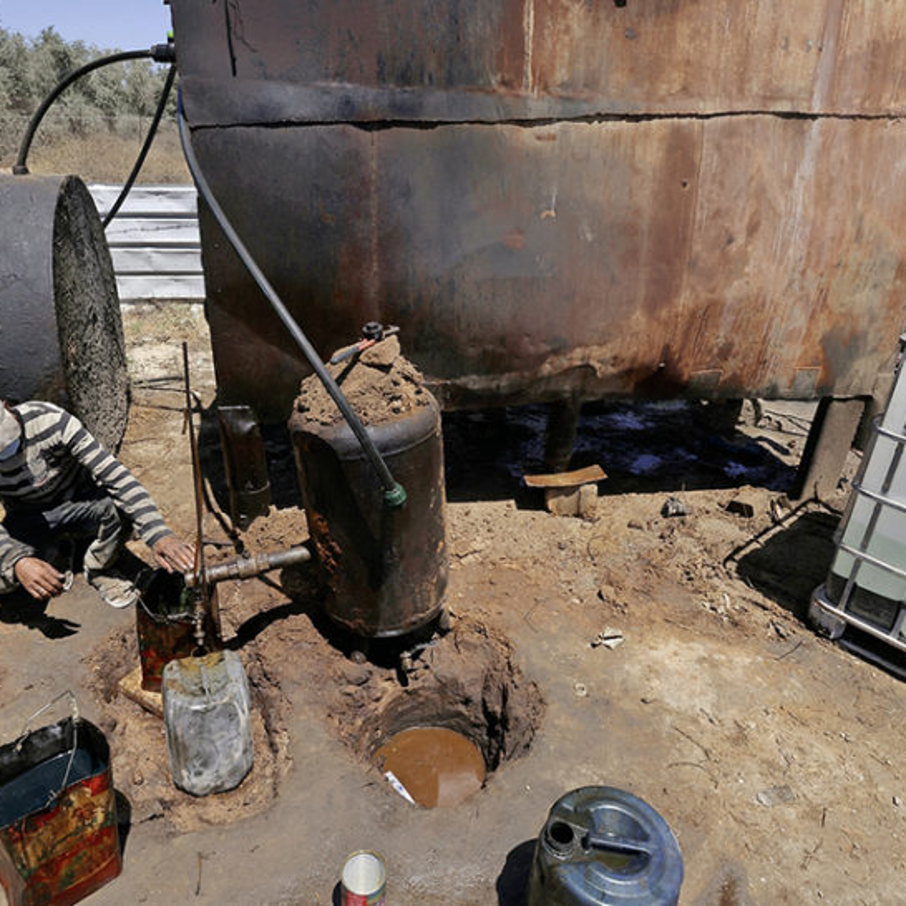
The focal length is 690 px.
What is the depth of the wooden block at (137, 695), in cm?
364.6
